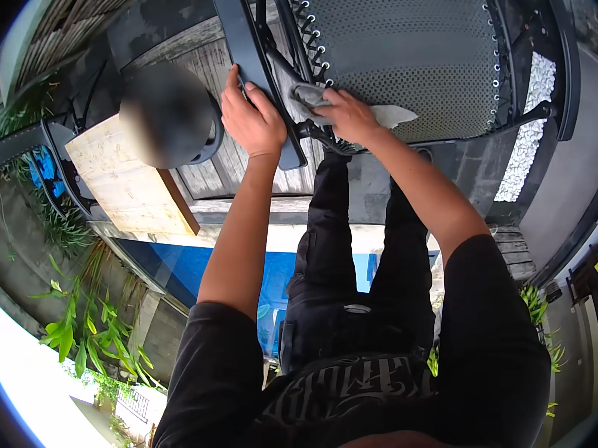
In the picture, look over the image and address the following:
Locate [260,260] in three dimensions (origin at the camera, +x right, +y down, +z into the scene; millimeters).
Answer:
(-54, 51, 314)

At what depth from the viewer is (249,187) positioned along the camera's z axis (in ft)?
1.031

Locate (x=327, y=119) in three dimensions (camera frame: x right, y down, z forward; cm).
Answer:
(5.5, -20.7, 42.1)

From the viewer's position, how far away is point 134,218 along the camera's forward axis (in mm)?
784

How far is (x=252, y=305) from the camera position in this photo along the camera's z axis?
0.288 metres

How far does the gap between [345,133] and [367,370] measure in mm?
393

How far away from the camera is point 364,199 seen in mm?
1162

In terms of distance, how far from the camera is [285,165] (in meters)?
0.409

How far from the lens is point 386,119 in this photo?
0.472 m

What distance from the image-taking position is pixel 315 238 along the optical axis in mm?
655

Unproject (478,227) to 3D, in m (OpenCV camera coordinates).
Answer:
(0.226, 0.008, 0.227)

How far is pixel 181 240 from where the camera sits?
183.3 cm

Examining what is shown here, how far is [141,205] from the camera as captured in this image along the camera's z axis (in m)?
0.703

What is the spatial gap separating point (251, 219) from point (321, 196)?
45.9 centimetres

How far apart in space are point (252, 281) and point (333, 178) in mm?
559
